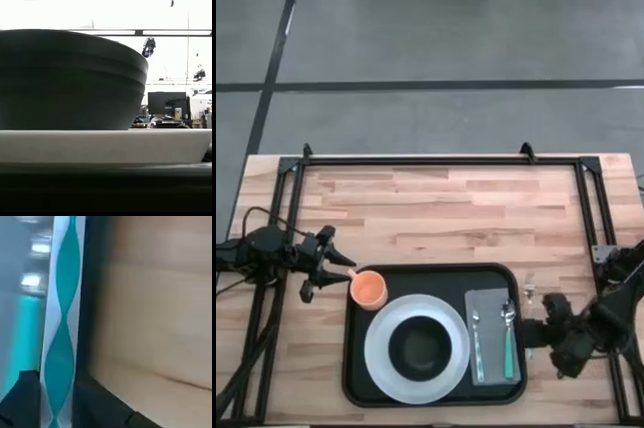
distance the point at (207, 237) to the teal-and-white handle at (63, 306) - 8.4 centimeters
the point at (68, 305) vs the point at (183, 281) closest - the point at (68, 305)
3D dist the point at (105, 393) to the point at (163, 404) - 9.2 centimeters
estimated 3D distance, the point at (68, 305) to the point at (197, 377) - 9.3 centimeters
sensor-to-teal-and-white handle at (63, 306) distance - 9.6 centimeters
